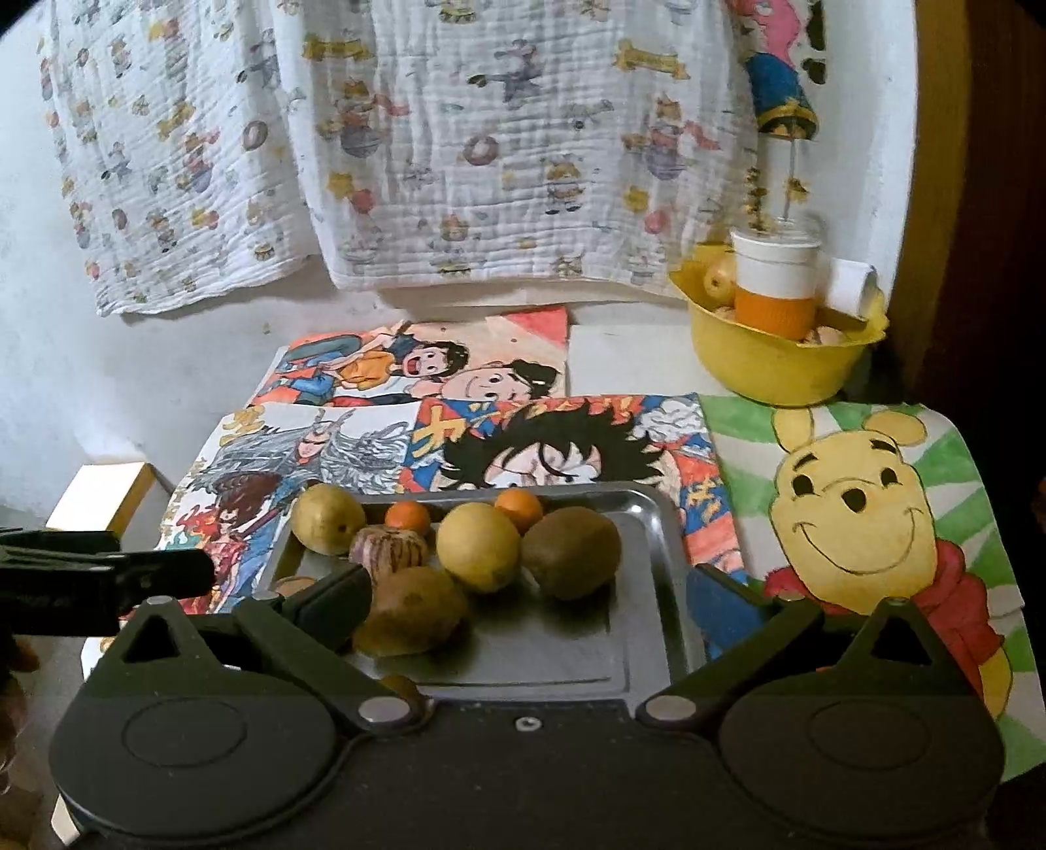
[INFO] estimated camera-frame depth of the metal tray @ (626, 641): 27.7 cm.
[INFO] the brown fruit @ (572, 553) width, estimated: 6.0 cm.
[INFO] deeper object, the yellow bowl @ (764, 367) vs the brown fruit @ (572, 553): The yellow bowl.
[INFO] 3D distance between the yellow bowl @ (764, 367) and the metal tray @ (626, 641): 25.4 cm.
